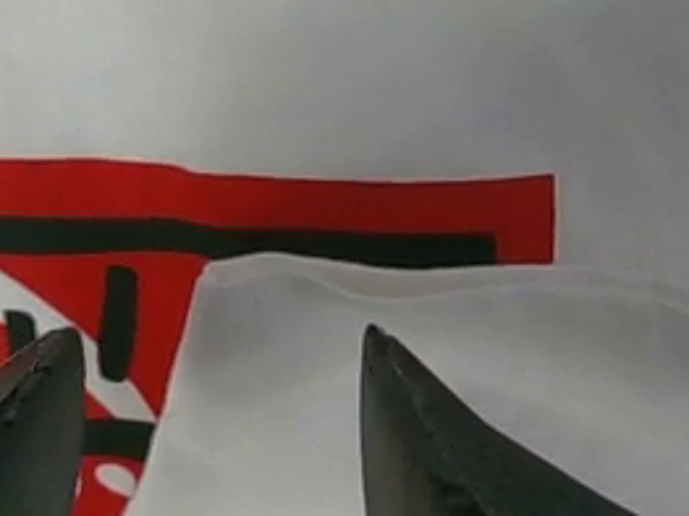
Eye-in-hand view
The camera depth at the spot at pixel x=305, y=451 is 19.5 cm.
distance from the spot at pixel x=572, y=3 to the spot at pixel x=48, y=451 is roughly 11.0 cm
The estimated depth of the spot at pixel x=572, y=3 from the camera is 17.2 cm.
The estimated depth of the spot at pixel x=205, y=79 from the camera is 17.6 cm.
Measured from the camera, the spot at pixel x=368, y=92 is 17.6 cm away.
The straight-line distance between the spot at pixel x=305, y=451 and the spot at pixel x=430, y=32 is 8.0 cm.
